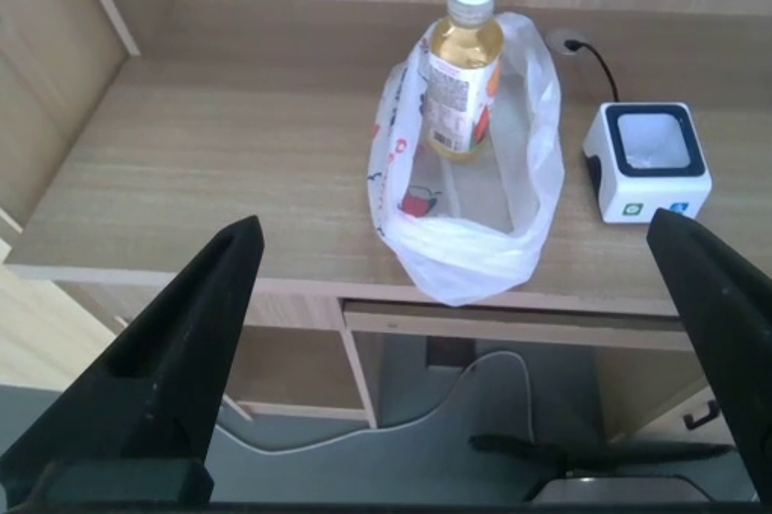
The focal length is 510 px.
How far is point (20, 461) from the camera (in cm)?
6.9
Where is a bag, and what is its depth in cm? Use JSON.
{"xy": [445, 250], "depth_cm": 39.7}
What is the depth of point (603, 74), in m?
0.621
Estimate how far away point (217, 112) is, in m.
0.587
